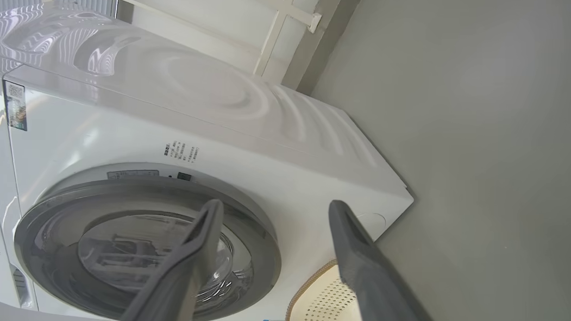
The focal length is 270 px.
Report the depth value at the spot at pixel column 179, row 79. roughly 53.2 centimetres
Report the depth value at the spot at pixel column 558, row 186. roughly 37.6 centimetres
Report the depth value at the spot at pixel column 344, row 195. roughly 50.7 centimetres
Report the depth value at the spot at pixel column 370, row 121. roughly 81.8 centimetres
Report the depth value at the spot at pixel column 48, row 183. roughly 38.1 centimetres
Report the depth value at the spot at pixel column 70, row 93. roughly 33.8 centimetres
